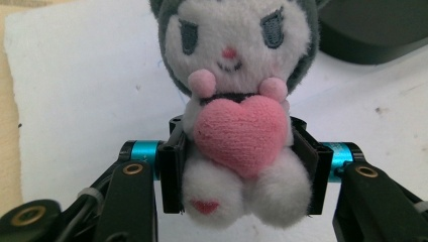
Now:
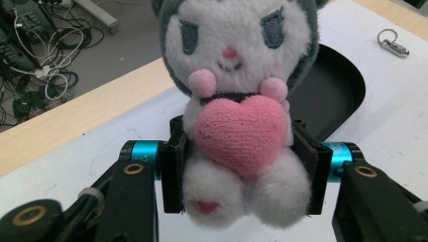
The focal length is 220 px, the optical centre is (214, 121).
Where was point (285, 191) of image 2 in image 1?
moved
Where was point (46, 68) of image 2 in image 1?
out of view
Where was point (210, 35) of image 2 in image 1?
moved
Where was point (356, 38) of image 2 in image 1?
out of view
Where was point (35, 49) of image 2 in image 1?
out of view
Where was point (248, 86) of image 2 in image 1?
moved
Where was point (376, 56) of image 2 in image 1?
out of view
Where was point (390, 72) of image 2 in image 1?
out of view
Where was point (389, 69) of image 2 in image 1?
out of view
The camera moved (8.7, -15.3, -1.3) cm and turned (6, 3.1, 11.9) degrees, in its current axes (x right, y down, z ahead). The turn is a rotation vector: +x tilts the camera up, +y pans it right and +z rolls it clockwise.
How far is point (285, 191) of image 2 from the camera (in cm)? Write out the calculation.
Match in image 1: it moved, so can't triangulate
Depth by eye ~ 6.5 cm
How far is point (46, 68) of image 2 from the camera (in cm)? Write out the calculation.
Match in image 1: out of view, so can't triangulate
Depth by eye ~ 116.9 cm
